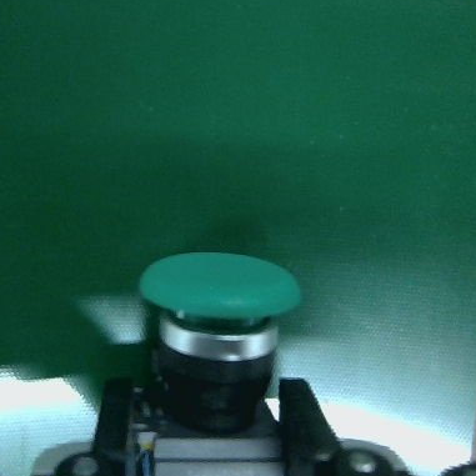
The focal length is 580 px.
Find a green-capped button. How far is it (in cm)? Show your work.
Pixel: (208, 285)
Edge pixels: (140, 285), (297, 285)
Size in the image = 297 − 140 = 157 px
True size ≈ 3.9 cm
Depth = focal length × true size / size in the image = 580 × 3.9 / 157 = 14.4 cm
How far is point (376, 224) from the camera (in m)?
0.16
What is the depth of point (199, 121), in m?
0.15
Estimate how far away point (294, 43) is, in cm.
15.5
